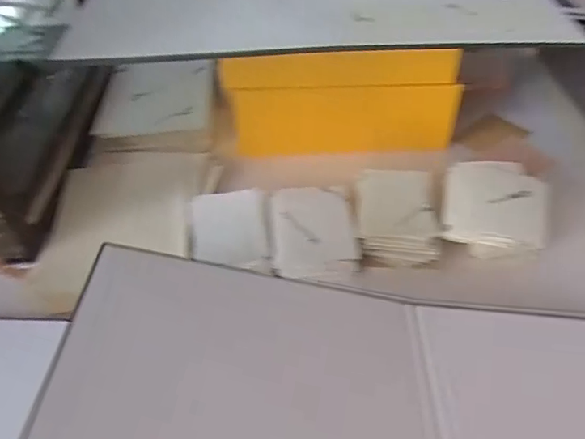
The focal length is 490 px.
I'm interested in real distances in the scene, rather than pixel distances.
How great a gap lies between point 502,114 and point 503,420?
0.541 metres

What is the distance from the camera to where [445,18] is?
1.775 feet

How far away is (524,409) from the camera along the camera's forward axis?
0.397 meters

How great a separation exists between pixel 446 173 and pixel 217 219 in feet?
0.950

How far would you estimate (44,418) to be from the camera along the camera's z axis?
29.8 cm

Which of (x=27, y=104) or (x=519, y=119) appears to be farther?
(x=519, y=119)

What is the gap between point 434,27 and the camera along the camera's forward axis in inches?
21.38

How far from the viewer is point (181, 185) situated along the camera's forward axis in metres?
0.671

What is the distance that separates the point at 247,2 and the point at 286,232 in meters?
0.403

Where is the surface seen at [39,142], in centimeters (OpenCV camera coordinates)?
(-32.9, -10.1, 65.3)

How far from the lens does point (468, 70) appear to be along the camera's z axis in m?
0.804

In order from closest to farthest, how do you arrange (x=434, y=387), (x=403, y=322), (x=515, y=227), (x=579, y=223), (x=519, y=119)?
(x=434, y=387), (x=403, y=322), (x=515, y=227), (x=579, y=223), (x=519, y=119)

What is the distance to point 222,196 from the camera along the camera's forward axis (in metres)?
0.590

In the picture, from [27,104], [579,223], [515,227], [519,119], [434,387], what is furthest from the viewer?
[519,119]

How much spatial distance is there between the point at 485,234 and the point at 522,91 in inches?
14.66

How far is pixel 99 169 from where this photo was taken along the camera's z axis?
2.238 ft

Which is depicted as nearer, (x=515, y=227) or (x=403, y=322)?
(x=403, y=322)

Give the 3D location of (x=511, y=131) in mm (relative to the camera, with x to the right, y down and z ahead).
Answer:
(347, -139, 766)

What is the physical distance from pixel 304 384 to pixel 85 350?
0.538 feet

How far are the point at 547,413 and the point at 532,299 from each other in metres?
0.158

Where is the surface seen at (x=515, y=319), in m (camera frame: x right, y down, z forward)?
(0.211, 0.095, 0.458)

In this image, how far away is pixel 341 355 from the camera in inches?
16.11

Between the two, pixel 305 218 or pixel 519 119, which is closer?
pixel 305 218
